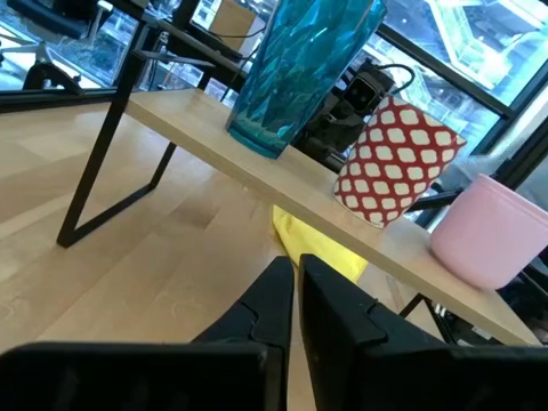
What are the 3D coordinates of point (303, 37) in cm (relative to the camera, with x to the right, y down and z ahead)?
(2.4, -13.9, 30.8)

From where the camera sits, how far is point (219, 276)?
417 millimetres

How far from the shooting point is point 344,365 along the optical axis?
6.4 centimetres

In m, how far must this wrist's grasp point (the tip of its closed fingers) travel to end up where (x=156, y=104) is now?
0.246

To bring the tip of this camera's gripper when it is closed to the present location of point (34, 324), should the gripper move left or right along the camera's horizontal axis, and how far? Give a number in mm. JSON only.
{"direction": "left", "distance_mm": 170}

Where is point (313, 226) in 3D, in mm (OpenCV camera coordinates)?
(31, 17, 294)

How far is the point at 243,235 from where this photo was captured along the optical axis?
0.539 metres

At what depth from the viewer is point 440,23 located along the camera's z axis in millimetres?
3273

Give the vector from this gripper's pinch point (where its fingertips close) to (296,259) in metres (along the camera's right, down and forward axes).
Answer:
(0.026, 0.060, 0.438)

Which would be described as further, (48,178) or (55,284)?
(48,178)

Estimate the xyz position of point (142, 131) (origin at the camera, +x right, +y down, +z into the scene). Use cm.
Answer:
(-24.1, -13.4, 66.6)

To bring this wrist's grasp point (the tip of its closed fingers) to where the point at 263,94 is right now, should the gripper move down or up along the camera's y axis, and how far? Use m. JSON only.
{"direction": "up", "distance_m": 0.120}

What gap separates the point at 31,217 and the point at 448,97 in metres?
3.782

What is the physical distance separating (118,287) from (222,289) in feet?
0.378

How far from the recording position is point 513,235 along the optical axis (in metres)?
0.348

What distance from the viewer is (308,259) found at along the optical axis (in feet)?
0.334

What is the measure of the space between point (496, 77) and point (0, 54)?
4.147 meters

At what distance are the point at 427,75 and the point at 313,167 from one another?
11.396 feet

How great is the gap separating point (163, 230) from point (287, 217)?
0.802ft

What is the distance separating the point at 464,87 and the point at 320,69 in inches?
144.09

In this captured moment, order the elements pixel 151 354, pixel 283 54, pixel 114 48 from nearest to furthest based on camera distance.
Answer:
pixel 151 354, pixel 283 54, pixel 114 48

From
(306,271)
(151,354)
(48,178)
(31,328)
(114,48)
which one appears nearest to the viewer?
(151,354)

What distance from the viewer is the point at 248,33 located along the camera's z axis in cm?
125.6

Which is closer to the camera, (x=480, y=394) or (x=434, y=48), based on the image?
(x=480, y=394)

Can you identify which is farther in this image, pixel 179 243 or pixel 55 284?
pixel 179 243

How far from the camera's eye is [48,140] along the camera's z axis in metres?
0.463

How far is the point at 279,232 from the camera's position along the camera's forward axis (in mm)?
597
